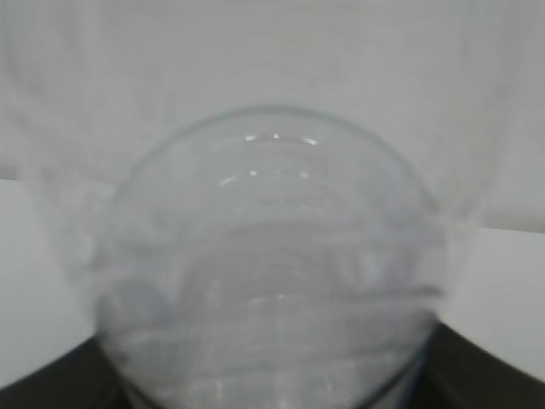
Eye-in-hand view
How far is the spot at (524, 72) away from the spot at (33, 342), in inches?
12.2 inches
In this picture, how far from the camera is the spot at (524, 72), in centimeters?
24.1 centimeters
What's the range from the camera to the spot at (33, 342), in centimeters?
22.4 centimeters
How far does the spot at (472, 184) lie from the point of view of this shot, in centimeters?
28.8 centimeters
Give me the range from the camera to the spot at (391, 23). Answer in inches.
9.5 inches
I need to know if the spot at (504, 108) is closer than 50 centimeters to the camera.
Yes
